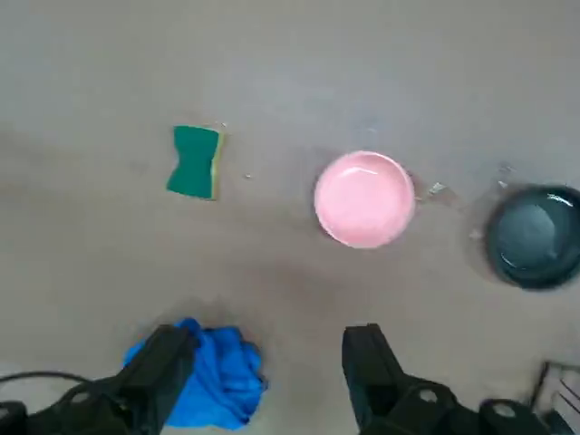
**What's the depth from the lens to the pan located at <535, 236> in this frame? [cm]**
Approx. 54.2 centimeters.

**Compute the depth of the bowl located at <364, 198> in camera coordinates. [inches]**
Approx. 20.7 inches.

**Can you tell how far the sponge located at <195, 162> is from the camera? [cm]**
Approx. 52.5 centimeters.

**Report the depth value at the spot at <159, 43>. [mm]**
Approx. 510 millimeters.

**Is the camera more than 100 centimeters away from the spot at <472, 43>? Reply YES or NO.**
NO.

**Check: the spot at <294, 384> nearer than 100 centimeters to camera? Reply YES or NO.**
YES.

